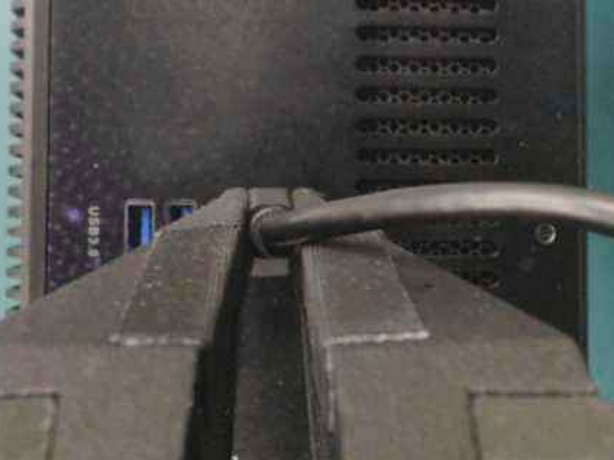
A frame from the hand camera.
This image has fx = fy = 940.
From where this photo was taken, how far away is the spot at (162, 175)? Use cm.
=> 19 cm
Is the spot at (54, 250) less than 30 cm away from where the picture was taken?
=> yes
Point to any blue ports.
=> (142, 226)
